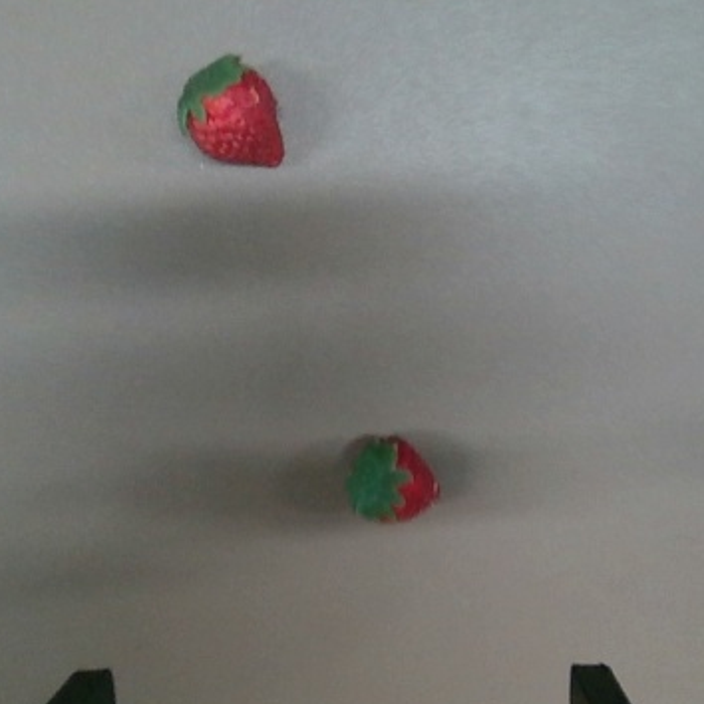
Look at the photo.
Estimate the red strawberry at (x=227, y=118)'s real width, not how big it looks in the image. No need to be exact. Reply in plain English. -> The span of the red strawberry at (x=227, y=118) from edge to edge is 3 centimeters.
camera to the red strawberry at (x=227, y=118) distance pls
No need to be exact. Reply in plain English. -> From the lens, the red strawberry at (x=227, y=118) is about 24 centimeters away.
